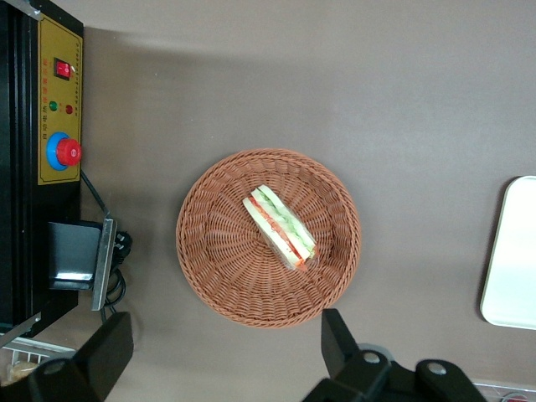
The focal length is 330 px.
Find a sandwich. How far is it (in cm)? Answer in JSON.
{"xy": [280, 228], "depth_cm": 46.9}
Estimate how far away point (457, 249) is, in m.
0.564
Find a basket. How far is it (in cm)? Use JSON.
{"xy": [213, 255], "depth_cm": 56.3}
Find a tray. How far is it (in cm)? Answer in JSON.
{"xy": [515, 260], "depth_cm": 55.9}
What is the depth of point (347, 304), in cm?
58.3
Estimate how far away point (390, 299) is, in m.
0.579
